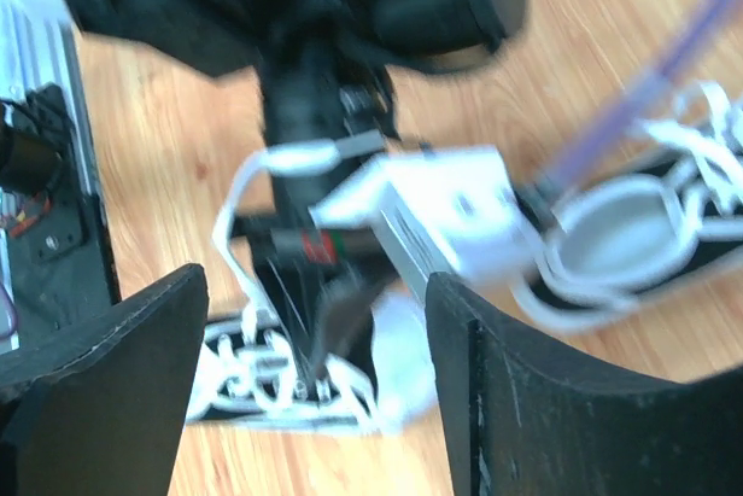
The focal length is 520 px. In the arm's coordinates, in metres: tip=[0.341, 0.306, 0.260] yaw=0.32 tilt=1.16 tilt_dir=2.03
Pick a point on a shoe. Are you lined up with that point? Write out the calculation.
Shoe: at (732, 196)
Spot straight below the gripper: (370, 299)
Error right in the image ≈ 0.165 m
Error up in the image ≈ 0.056 m
Image right, in the arm's axes = (cos(yaw), sin(yaw)) = (cos(0.32), sin(0.32)) = (0.949, 0.315)
Image up, in the arm's axes = (-sin(yaw), cos(yaw)) = (-0.315, 0.949)
Move = error right × image right + error up × image up = 0.165 × (0.949, 0.315) + 0.056 × (-0.315, 0.949) = (0.139, 0.105) m
Target = tip + move = (0.341, 0.306) + (0.139, 0.105) = (0.480, 0.411) m
Distance to move = √(0.139² + 0.105²) = 0.174 m
Lined up (within 0.02 m)? 0.174 ≥ 0.02, so no
